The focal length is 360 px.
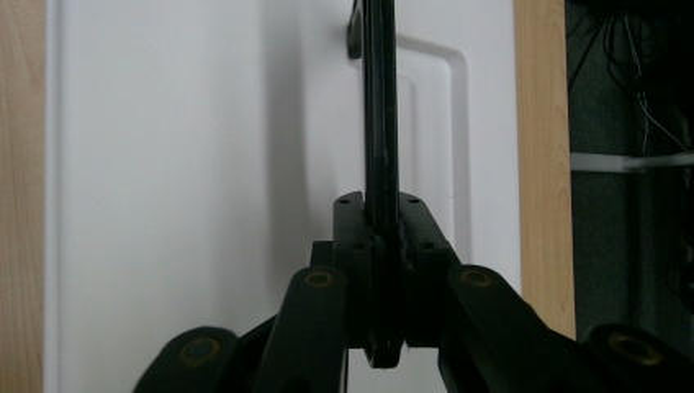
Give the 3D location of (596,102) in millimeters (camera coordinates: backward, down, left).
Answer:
(-1292, -349, -921)

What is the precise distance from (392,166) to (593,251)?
1.55 m

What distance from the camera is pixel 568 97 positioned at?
1240mm

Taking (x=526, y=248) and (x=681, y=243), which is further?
(x=681, y=243)

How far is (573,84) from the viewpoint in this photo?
1.25 metres

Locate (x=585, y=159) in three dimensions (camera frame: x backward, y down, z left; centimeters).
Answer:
(-125.9, -13.5, -85.6)

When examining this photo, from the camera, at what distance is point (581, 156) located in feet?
4.11

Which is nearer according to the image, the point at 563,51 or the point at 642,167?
the point at 563,51

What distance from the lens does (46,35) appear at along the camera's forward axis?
0.711ft

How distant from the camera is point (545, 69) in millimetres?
372

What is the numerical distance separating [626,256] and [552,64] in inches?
55.24

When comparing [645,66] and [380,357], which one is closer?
[380,357]

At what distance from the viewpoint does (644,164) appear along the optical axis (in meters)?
1.28

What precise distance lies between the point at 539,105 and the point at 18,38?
0.43 m

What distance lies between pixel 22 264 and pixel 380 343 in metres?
0.24

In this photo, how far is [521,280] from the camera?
1.206ft

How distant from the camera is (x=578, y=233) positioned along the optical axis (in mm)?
1285

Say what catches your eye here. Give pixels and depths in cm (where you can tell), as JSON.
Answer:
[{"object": "white lid", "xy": [205, 162]}, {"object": "handle", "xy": [382, 107], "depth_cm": 9.2}]
